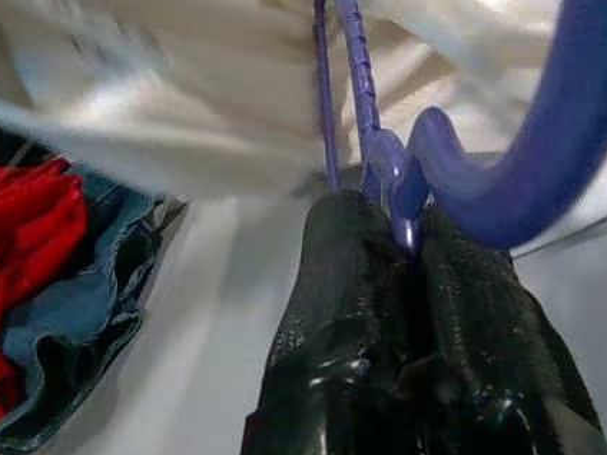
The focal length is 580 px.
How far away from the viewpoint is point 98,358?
422 mm

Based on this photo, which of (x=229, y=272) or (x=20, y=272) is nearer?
(x=229, y=272)

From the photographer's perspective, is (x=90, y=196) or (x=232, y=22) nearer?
(x=232, y=22)

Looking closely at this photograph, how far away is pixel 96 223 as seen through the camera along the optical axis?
505 millimetres

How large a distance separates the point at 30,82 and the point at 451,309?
148 millimetres

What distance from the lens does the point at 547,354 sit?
0.060 m

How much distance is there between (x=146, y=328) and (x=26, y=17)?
10.86 inches

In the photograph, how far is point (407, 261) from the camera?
0.074 meters

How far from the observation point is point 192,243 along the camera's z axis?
16.98 inches

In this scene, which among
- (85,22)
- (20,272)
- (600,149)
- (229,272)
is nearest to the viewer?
(600,149)

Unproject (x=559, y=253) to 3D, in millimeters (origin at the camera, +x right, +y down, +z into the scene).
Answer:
(89, 9, 194)

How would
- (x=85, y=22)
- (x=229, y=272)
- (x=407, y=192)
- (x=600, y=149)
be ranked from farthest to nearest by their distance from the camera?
(x=229, y=272)
(x=85, y=22)
(x=407, y=192)
(x=600, y=149)

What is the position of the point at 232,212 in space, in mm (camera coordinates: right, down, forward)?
(-49, -11, 415)

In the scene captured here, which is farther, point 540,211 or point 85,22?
point 85,22

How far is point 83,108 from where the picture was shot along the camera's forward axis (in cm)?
17.3

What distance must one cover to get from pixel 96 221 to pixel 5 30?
0.364 m

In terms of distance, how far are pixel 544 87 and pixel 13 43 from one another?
150 millimetres

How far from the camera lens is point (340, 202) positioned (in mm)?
80

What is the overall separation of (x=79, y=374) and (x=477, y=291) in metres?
0.401

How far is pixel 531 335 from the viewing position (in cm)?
6.1

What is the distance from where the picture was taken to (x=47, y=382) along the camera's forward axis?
1.336 feet

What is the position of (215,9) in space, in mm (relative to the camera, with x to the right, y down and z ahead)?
(-28, -68, 179)

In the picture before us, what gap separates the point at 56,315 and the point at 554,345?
1.450 ft
